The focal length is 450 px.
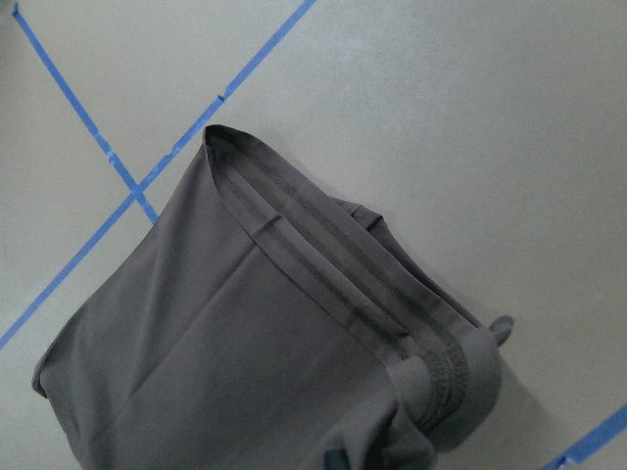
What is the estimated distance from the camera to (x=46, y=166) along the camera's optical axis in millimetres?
517

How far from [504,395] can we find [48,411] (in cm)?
43.1

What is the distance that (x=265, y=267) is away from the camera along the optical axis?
38.8 centimetres

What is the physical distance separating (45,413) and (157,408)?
0.477 feet

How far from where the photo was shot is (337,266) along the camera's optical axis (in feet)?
1.183

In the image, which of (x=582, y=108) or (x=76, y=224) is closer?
(x=582, y=108)

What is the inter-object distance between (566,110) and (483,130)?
5.6 cm

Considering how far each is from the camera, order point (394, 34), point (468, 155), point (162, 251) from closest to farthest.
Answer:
point (468, 155), point (394, 34), point (162, 251)

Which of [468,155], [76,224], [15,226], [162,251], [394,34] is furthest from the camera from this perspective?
[15,226]

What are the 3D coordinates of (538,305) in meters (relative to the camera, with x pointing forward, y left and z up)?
(0.305, -0.151, -0.049)

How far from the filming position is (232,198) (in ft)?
1.330

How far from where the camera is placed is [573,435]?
28.6cm

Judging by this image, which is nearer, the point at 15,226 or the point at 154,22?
the point at 154,22

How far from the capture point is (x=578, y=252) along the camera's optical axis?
30.2 cm

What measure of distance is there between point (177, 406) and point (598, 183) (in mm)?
374

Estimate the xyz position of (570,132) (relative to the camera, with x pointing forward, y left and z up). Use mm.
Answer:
(316, -179, 71)

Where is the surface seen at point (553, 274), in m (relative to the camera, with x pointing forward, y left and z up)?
(0.305, -0.161, -0.028)

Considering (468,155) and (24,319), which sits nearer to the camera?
(468,155)

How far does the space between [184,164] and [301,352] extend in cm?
21.6

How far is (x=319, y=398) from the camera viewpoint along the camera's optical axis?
35.0 centimetres

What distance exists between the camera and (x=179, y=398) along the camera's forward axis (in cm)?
39.8

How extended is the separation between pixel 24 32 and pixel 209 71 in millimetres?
307

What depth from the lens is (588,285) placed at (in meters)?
0.296
